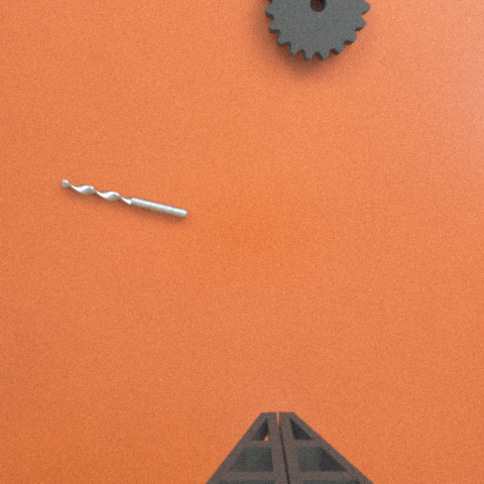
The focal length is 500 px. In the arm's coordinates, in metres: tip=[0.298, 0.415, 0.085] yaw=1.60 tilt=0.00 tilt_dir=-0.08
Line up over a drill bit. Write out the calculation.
Drill bit: at (129, 200)
Where the gripper would land: (262, 304)
Offset right in the picture ~ -0.063 m
Offset up in the picture ~ 0.056 m
Picture right, in the arm's axes = (cos(yaw), sin(yaw)) = (cos(1.60), sin(1.60)) = (-0.029, 1.000)
Picture up, in the arm's axes = (-sin(yaw), cos(yaw)) = (-1.000, -0.029)
Move = offset right * picture right + offset up * picture up = -0.063 * (-0.029, 1.000) + 0.056 * (-1.000, -0.029) = (-0.054, -0.065) m
New position = tip + move = (0.298, 0.415) + (-0.054, -0.065) = (0.244, 0.350) m
Distance to move = sqrt((-0.054)**2 + (-0.065)**2) = 0.085 m
Lined up to begin with (within 0.02 m)? 0.085 >= 0.02, so no
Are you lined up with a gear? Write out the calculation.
Gear: at (316, 26)
Where the gripper would land: (262, 304)
Offset right in the picture ~ 0.024 m
Offset up in the picture ~ 0.129 m
Picture right, in the arm's axes = (cos(yaw), sin(yaw)) = (cos(1.60), sin(1.60)) = (-0.029, 1.000)
Picture up, in the arm's axes = (-sin(yaw), cos(yaw)) = (-1.000, -0.029)
Move = offset right * picture right + offset up * picture up = 0.024 * (-0.029, 1.000) + 0.129 * (-1.000, -0.029) = (-0.130, 0.020) m
New position = tip + move = (0.298, 0.415) + (-0.130, 0.020) = (0.168, 0.435) m
Distance to move = sqrt((-0.130)**2 + 0.020**2) = 0.132 m
Lined up (within 0.02 m)? 0.132 >= 0.02, so no
